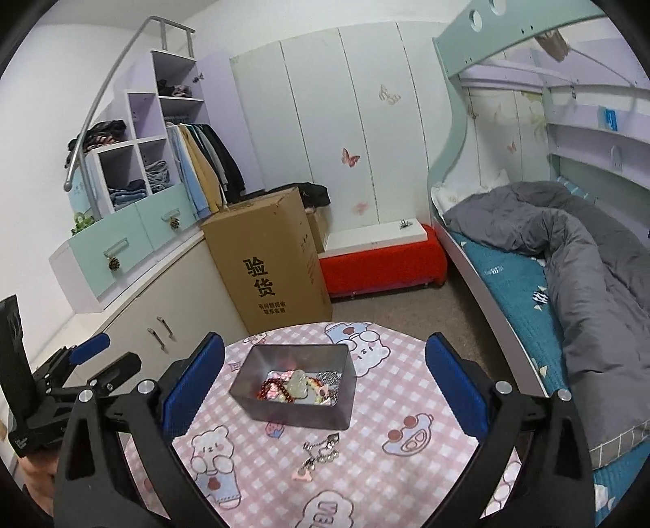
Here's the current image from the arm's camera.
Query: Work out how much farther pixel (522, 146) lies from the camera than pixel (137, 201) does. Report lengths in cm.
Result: 41
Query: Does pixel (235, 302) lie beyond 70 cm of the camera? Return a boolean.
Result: true
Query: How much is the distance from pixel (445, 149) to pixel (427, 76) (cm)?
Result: 52
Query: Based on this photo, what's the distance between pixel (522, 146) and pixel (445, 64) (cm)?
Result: 82
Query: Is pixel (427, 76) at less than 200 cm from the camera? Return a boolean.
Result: true
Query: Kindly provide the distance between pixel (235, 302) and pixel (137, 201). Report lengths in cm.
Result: 74
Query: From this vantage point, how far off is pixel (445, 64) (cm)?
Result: 107
